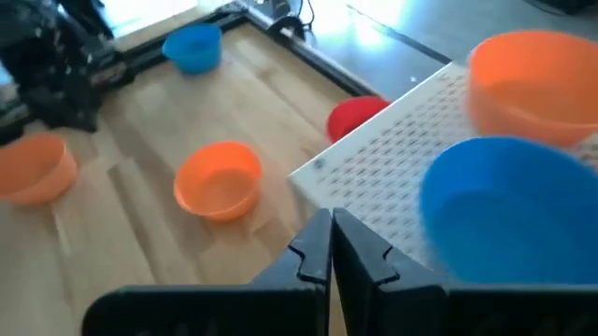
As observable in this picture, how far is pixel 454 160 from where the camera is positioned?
0.760 ft

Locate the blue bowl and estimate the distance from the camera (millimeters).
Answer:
(509,205), 233 millimeters

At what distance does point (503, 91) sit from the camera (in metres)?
0.29

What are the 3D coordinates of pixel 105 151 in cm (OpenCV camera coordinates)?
(-34.0, -3.1, 51.5)

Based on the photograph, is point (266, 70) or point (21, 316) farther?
point (266, 70)

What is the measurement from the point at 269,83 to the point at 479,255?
1.556 feet

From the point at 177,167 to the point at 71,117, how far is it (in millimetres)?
153

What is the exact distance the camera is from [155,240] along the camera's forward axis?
0.41 m

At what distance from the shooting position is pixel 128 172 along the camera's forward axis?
0.48 meters

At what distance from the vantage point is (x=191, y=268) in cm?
38.2

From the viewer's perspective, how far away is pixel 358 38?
2137 mm

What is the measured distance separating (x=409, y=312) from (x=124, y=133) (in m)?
0.60

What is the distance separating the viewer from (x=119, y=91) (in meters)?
0.61

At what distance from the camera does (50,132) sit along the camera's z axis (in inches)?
21.99

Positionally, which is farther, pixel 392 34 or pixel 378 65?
pixel 392 34

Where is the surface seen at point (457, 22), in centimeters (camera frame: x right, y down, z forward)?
(109.4, -105.2, 214.8)

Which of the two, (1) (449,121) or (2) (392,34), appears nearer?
(1) (449,121)

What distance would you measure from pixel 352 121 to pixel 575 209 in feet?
1.02
